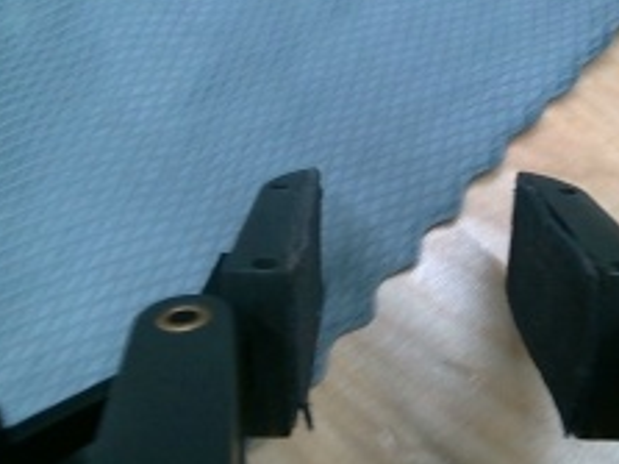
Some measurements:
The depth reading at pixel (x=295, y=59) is 14 cm.
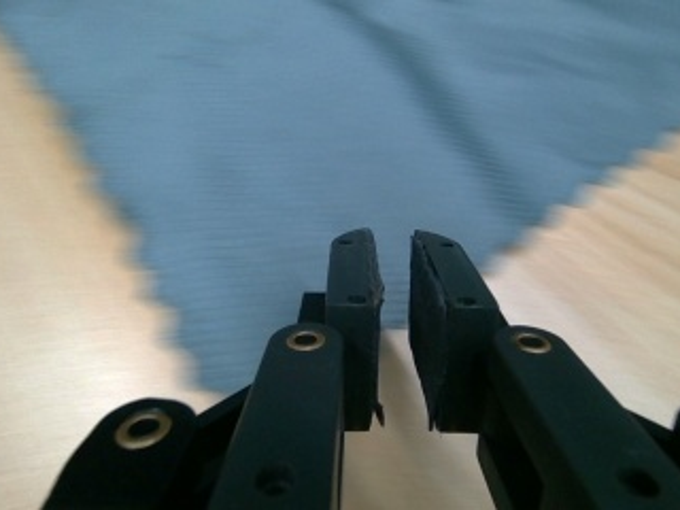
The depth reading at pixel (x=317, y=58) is 17 cm.
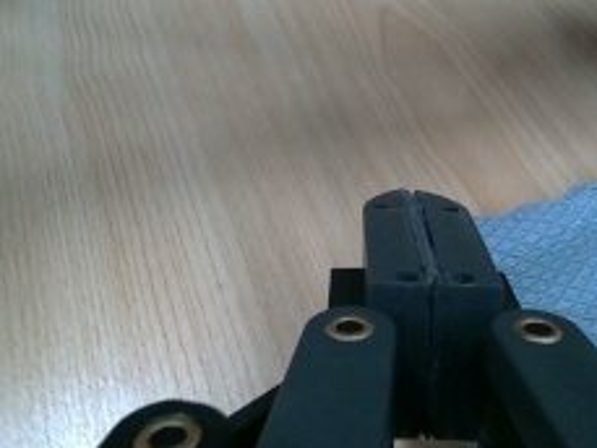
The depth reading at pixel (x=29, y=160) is 16 cm.
